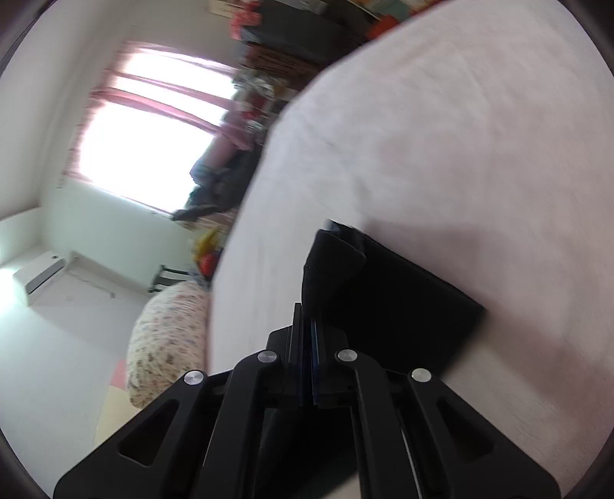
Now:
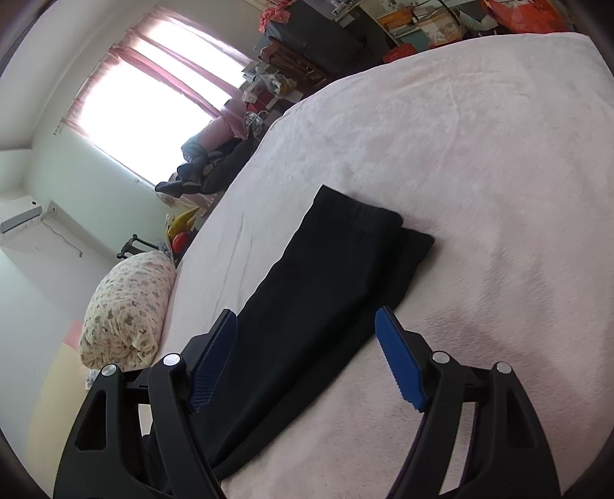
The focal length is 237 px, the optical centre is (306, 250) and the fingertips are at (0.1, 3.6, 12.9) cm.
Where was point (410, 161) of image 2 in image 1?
[439, 173]
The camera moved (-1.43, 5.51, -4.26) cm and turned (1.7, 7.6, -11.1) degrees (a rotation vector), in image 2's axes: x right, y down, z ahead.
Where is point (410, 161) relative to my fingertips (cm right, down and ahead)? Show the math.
Same point in image 1: (439, 173)
Lens distortion: too large to triangulate
Estimated depth ~ 20.4 cm
Right of the camera ~ 10.2 cm
Down from the camera ~ -8.7 cm
Offset = (right, down, depth) - fingertips = (10.2, -8.7, 20.4) - (0.1, 3.6, 12.9) = (10.1, -12.3, 7.5) cm
If I closed now, would that point be between the fingertips? no
